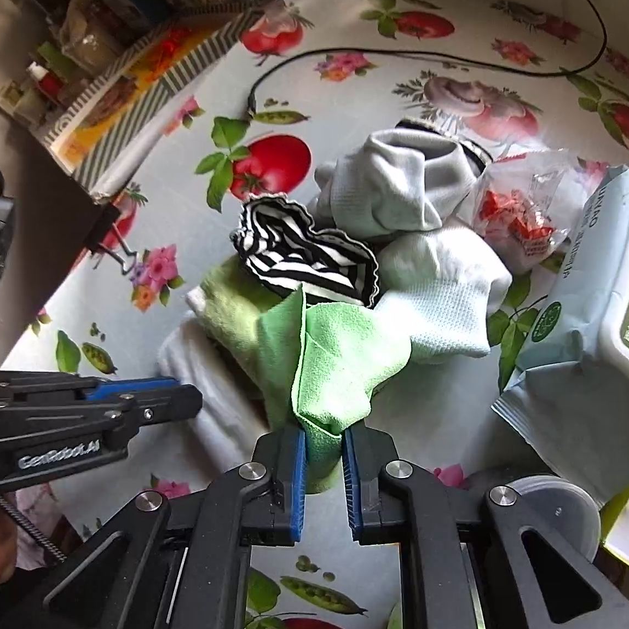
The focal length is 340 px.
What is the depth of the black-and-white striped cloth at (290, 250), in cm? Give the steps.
Actual size ≈ 8.5 cm
Edge pixels: (240, 219), (375, 303)
Apparent size = sqrt((375 - 240)^2 + (303 - 219)^2) = 159 px
Distance = focal length * actual size / apparent size = 340 * 8.5 / 159 = 18.2 cm
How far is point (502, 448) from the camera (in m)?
0.155
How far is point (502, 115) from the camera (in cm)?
20.2
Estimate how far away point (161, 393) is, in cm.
15.3
